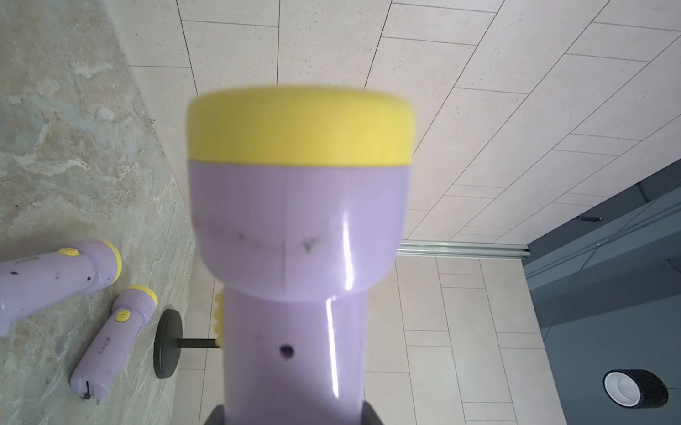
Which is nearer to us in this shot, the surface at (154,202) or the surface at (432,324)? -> the surface at (154,202)
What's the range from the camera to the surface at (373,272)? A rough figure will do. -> 3 inches
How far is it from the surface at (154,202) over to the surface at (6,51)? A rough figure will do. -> 11 inches
